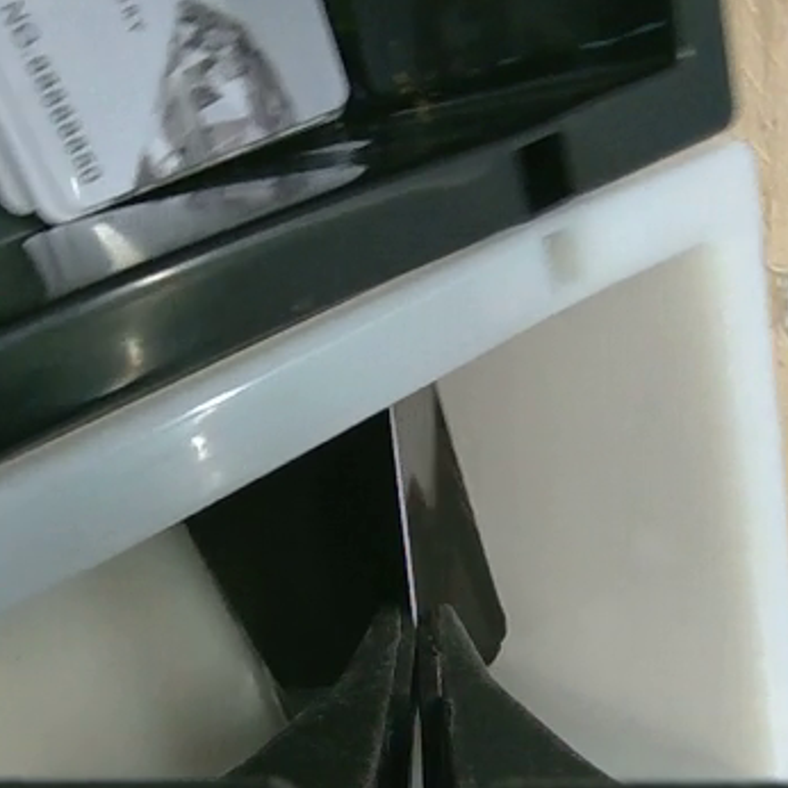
<question>In which direction and by how much should the end effector translate sideways to align with the silvery grey credit card seen at [105, 83]?
[1] 39 mm to the right
[2] 39 mm to the left</question>
<answer>[2]</answer>
<question>What's the approach-axis offset to the silvery grey credit card seen at [105, 83] from the fingertips?
[1] 17 mm
[2] 34 mm</question>
<answer>[2]</answer>
